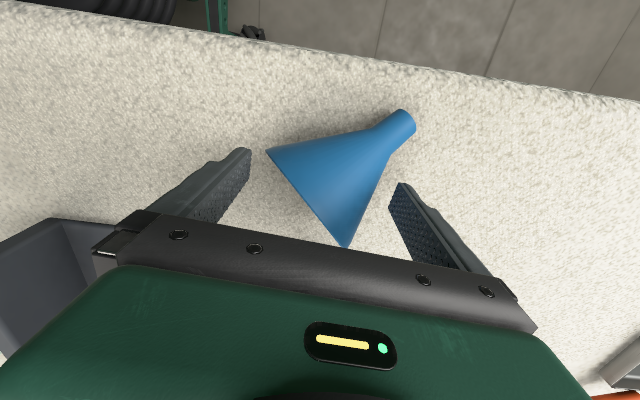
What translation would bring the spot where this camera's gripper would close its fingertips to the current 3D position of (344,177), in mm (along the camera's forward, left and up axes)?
(-27, -13, 0)

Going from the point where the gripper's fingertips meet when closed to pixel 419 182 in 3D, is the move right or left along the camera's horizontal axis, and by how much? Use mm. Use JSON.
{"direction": "right", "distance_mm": 94}

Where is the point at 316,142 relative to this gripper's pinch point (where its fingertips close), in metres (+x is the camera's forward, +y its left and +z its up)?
(-0.014, 0.005, 0.026)

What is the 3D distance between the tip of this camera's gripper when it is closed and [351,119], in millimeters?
65

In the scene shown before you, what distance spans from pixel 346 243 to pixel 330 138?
76 mm

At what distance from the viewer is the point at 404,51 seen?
833 millimetres

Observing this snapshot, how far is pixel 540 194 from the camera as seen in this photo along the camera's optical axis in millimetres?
240

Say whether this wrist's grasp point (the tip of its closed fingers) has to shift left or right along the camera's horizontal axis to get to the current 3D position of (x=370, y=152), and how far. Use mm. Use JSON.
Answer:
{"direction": "right", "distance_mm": 33}

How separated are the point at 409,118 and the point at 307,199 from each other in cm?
10.7

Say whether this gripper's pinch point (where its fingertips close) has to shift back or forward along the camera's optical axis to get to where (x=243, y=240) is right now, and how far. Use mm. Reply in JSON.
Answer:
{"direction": "back", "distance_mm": 115}

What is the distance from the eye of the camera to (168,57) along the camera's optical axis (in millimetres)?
190

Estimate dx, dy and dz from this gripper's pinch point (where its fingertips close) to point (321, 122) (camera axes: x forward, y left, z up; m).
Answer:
(0.026, 0.001, 0.052)

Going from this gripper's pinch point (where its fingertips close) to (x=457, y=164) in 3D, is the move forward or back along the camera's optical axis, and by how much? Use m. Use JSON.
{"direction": "forward", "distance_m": 0.042}

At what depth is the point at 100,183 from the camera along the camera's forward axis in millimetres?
240

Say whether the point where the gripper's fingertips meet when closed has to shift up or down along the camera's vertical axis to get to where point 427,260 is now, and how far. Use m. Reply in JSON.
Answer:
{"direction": "down", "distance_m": 0.046}

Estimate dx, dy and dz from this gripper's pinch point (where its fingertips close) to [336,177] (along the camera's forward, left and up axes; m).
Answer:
(-0.029, -0.008, -0.001)

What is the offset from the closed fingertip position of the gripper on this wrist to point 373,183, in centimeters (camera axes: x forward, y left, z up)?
(-0.8, -3.6, -0.3)

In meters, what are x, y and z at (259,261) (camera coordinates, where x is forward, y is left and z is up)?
(0.064, 0.016, -0.016)

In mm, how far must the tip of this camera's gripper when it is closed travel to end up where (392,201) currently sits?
55

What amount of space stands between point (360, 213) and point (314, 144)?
58mm
